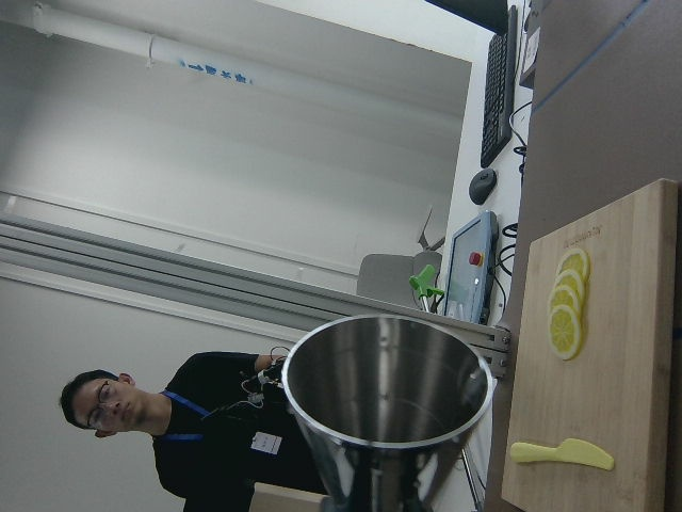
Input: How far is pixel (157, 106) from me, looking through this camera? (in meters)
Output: 2.7
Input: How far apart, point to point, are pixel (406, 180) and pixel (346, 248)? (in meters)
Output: 0.5
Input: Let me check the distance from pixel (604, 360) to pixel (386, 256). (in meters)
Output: 1.9
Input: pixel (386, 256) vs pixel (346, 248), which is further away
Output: pixel (346, 248)
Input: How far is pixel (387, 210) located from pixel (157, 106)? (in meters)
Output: 1.4
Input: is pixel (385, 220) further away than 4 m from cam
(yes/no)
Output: No
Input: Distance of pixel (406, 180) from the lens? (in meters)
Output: 2.9
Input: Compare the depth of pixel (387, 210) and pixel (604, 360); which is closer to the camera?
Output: pixel (604, 360)
